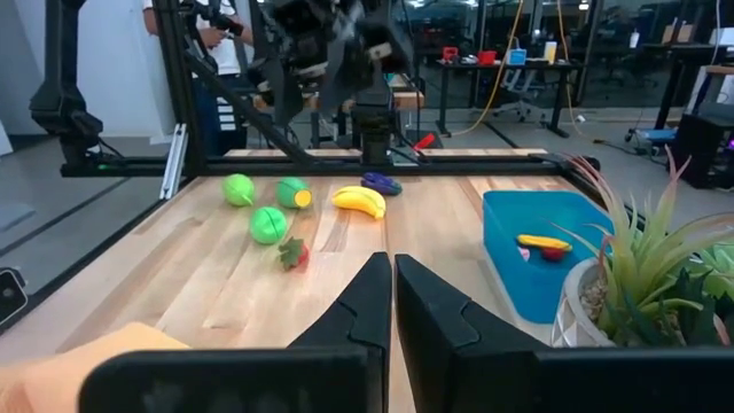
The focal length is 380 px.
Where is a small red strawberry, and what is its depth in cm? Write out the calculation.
Position in the image: (294, 250)
Edges: (281, 260), (305, 245)
Span in the image = √((305 - 281)² + (260 - 245)²) = 28 px
Physical span ≈ 3.3 cm
Distance from the camera = focal length × physical span / span in the image = 380 × 3.3 / 28 = 44.8 cm
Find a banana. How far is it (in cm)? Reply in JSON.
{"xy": [360, 199], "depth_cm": 58.1}
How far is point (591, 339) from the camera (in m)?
0.180
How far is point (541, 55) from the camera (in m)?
3.549
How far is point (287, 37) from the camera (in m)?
0.393
